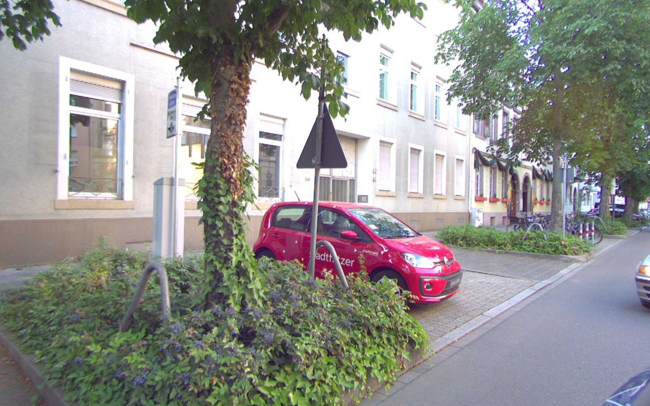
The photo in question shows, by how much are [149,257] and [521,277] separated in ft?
23.8

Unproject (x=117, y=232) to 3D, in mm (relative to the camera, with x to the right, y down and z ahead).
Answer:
(-4331, 583, 8065)

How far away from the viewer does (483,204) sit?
2453 cm

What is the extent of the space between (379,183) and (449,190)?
21.3ft

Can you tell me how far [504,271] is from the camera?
356 inches

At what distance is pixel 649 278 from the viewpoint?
597 cm

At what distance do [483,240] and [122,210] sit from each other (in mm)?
10799

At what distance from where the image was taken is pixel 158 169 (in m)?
34.8

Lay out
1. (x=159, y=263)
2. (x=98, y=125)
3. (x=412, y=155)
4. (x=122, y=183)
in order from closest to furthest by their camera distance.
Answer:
(x=159, y=263)
(x=122, y=183)
(x=98, y=125)
(x=412, y=155)

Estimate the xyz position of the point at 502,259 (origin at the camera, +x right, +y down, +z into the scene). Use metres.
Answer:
(4.74, 1.46, 11.08)

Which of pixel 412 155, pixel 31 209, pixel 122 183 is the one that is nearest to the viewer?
pixel 31 209

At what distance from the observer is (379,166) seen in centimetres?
1571

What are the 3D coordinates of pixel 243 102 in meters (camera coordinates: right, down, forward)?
(-0.68, -0.80, 3.29)

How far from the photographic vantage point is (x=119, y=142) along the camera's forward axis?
8320mm

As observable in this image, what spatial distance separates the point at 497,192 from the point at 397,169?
39.7 ft

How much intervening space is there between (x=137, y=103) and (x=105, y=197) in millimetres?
2073

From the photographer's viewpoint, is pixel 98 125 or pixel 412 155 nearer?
pixel 98 125

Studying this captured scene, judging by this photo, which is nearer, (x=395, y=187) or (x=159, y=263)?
(x=159, y=263)

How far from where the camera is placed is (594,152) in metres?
22.7

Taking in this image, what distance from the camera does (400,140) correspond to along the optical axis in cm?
1694

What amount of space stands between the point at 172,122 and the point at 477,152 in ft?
56.7

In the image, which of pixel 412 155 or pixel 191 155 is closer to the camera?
pixel 191 155

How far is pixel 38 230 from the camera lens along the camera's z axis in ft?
22.9
